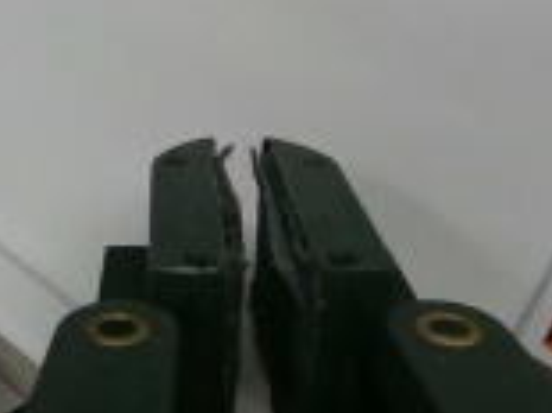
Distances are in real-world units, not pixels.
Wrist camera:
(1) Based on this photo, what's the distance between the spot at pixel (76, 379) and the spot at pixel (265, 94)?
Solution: They're about 0.06 metres apart.
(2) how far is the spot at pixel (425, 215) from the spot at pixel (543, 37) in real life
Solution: Looks like 0.04 metres.
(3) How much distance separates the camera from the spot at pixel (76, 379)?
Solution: Roughly 0.06 metres.
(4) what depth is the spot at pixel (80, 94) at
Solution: 0.11 metres from the camera.
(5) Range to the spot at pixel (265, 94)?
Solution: Around 0.12 metres.
